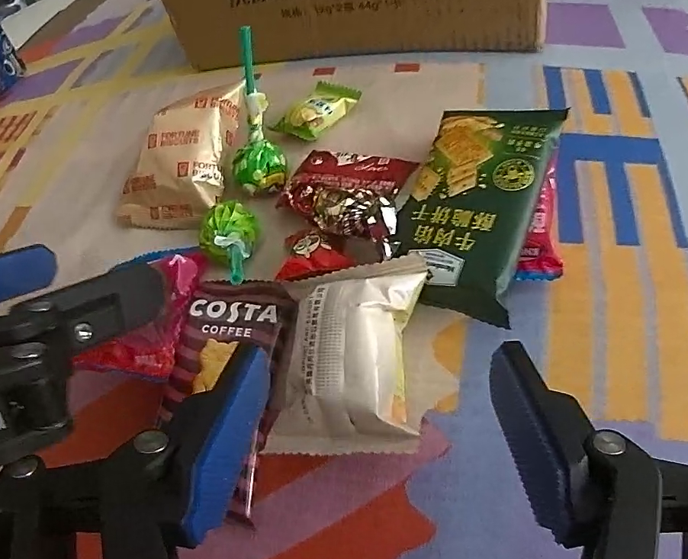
[request] depth check: the green cracker pack at 472,202 beyond the spot at 292,191?
[reply] No.
[request] Camera-to-spot at 618,347 range? Roughly is fine.
[reply] 0.14 m.
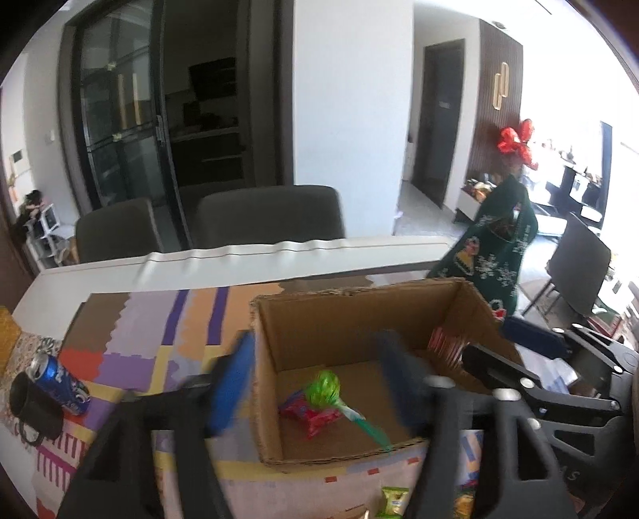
[request] depth check: the open brown cardboard box at 359,320 beyond the spot at 419,379?
[reply] Yes.
[request] Camera-to-spot at 333,360 range? Roughly is fine.
[reply] 0.31 m.
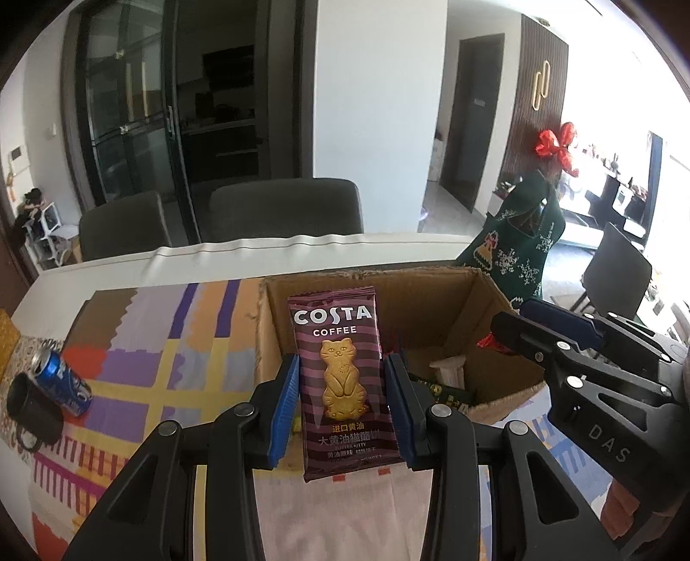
[request] depth check: the purple cookie pack at 341,389 beyond the spot at 460,219?
[reply] No.
[request] Camera-to-spot at 368,388 range? Roughly is fine.
[reply] 0.11 m.
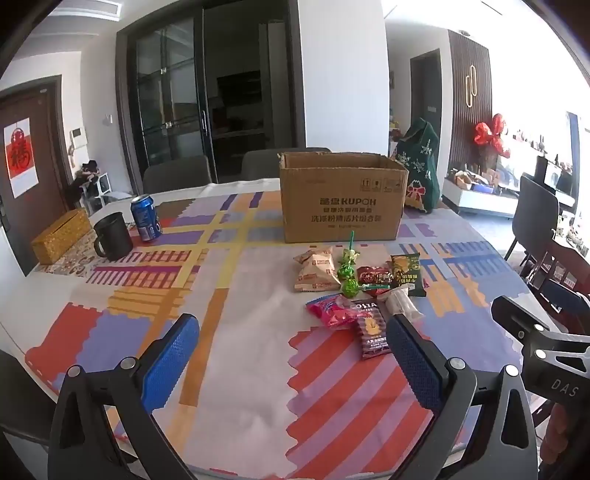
[request] depth check: the open cardboard box at 342,199 beyond the red packet at 372,277?
[reply] Yes.
[request] Camera-to-dark green chip bag at 407,274 range? Roughly is fine.
[reply] 0.31 m.
